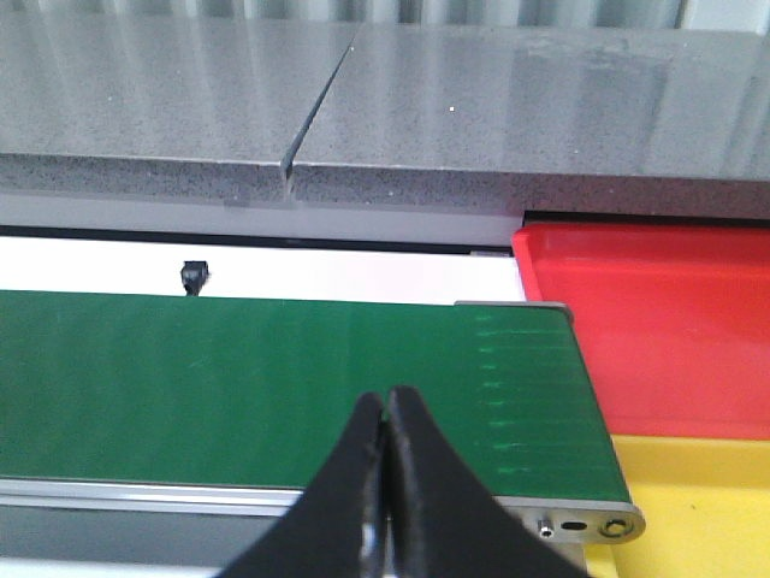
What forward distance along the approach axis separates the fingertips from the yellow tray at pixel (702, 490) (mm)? 198 mm
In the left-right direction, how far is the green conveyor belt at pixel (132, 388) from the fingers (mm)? left: 146 mm
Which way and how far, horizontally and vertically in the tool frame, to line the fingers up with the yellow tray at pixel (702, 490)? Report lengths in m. right: 0.190 m; down: 0.179 m
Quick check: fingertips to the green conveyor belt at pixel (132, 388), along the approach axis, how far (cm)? 19.6 cm
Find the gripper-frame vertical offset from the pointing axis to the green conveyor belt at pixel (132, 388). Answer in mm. down: 109 mm
